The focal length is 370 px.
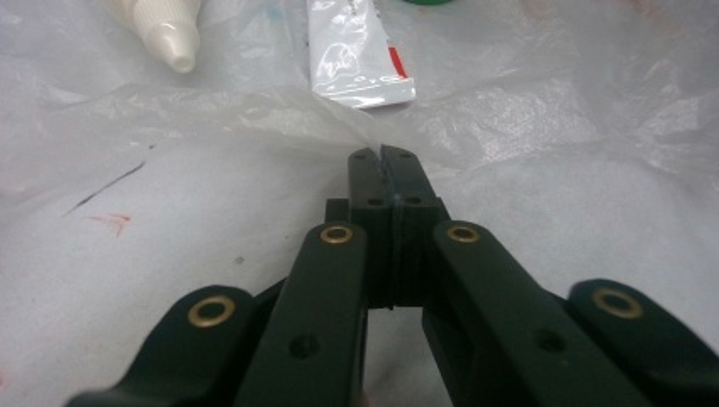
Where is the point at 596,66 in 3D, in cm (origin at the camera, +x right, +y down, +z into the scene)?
(8.5, -5.0, 13.2)

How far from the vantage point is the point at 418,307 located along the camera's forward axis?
89 mm

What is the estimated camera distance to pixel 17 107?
115 millimetres

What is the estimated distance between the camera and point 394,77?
120 mm

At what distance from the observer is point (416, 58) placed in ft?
0.427

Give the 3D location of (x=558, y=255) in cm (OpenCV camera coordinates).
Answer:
(5.6, 1.4, 10.3)

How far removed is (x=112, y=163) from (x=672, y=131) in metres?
0.179

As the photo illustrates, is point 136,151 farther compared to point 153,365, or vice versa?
point 136,151

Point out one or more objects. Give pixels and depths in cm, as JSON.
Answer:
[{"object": "dropper bottle", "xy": [160, 26], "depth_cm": 10.7}, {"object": "bag", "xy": [550, 128], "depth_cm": 12.1}]

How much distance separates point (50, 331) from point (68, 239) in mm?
24

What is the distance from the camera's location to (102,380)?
3.39 inches

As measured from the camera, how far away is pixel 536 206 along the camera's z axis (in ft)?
0.358

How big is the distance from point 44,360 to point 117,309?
0.72 inches

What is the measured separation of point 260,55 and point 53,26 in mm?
73

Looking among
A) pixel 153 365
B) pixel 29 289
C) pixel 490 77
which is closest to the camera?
pixel 153 365

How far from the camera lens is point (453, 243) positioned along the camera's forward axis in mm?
71

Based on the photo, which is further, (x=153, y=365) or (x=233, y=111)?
(x=233, y=111)

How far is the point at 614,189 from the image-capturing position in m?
0.112
